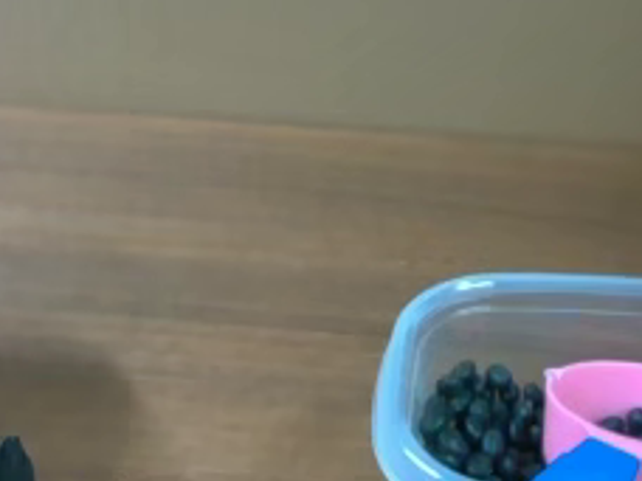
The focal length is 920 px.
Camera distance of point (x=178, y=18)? 24.5 inches.
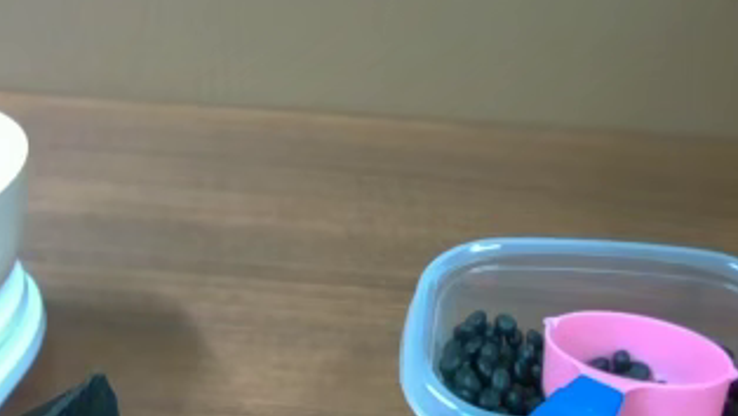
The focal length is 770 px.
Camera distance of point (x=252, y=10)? 24.1 inches.
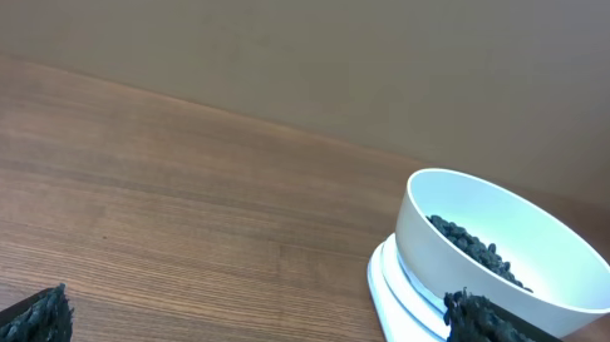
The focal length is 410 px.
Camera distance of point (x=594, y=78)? 25.6 inches.
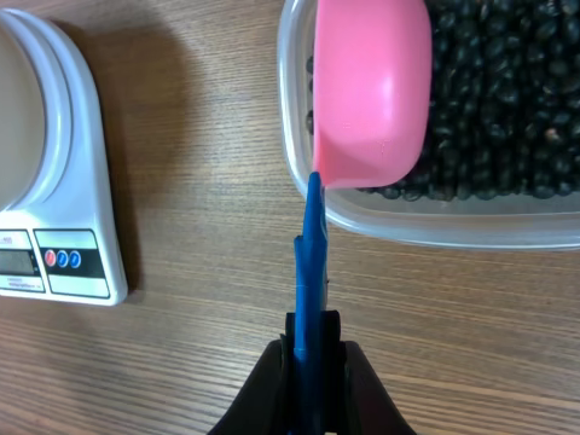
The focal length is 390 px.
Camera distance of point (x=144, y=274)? 12.1 inches.
